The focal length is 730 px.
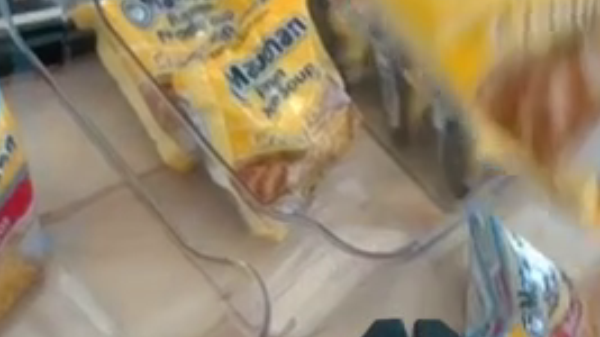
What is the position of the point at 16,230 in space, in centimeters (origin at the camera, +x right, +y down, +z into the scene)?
(-12.2, 2.7, 32.0)

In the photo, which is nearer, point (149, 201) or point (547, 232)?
point (149, 201)

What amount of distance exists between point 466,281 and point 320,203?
115mm

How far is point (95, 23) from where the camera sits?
44.5 centimetres

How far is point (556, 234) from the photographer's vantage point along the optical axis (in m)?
0.572

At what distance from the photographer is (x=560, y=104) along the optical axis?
0.224 m

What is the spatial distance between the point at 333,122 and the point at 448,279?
0.134 metres

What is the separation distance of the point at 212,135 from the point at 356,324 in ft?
0.462

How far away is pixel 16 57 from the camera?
45.0cm

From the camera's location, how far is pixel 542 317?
0.403 metres

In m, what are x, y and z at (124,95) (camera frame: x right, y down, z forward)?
(-0.112, -0.046, 0.478)

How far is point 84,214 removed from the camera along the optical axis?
40.9 cm

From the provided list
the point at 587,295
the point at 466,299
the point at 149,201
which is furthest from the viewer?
the point at 587,295

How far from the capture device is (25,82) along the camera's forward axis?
1.489 ft

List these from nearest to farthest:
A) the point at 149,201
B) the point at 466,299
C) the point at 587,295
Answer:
the point at 149,201 → the point at 466,299 → the point at 587,295

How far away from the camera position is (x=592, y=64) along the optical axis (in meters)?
0.227

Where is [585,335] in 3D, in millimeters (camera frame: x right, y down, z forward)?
(180, 106, 443)

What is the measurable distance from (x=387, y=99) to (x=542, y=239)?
0.539ft

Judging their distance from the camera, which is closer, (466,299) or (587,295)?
(466,299)

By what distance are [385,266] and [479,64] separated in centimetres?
26.6

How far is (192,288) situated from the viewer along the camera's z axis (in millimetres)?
404

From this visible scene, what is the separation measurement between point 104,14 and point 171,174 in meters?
0.100

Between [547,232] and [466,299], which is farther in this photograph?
[547,232]
